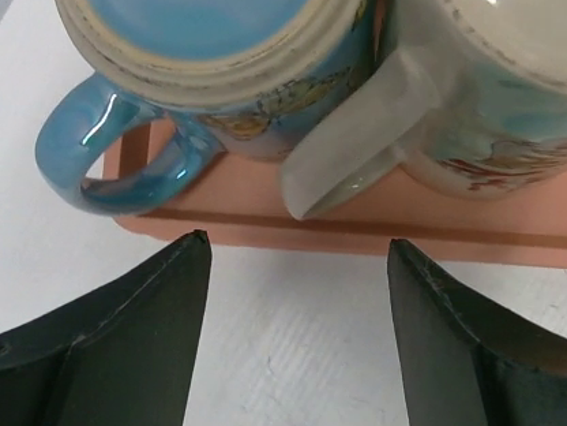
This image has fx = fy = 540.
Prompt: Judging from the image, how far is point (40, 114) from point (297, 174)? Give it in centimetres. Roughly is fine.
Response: 17 centimetres

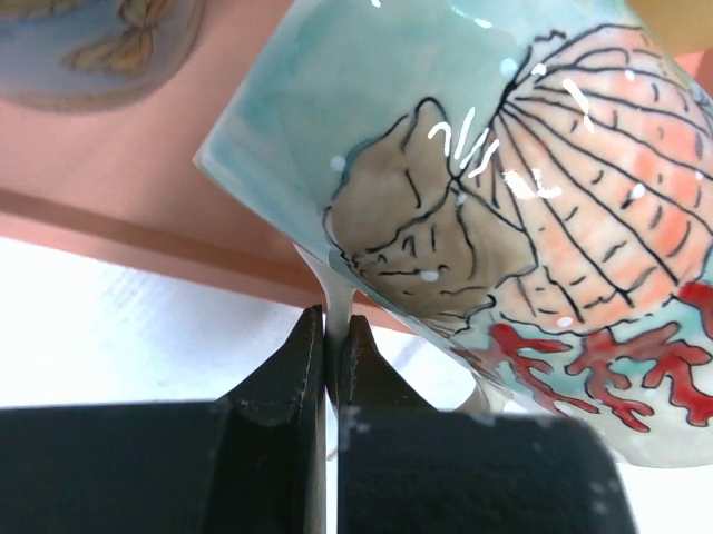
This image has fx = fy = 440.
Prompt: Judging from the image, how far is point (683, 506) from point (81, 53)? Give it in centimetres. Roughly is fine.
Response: 42 centimetres

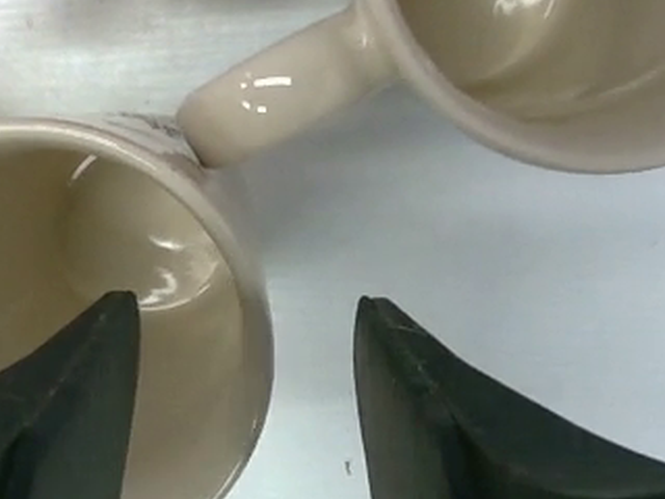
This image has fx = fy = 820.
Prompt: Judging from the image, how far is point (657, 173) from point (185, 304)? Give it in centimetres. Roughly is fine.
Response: 17 centimetres

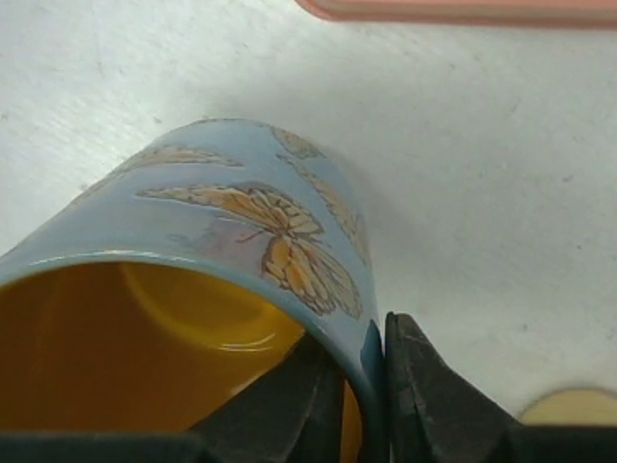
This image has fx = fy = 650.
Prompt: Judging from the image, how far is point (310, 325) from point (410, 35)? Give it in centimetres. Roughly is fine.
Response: 16 centimetres

